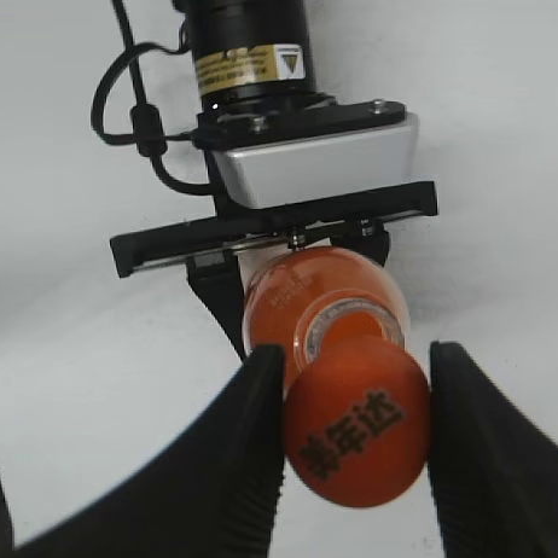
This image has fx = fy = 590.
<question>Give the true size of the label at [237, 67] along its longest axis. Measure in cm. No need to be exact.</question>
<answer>About 5 cm</answer>
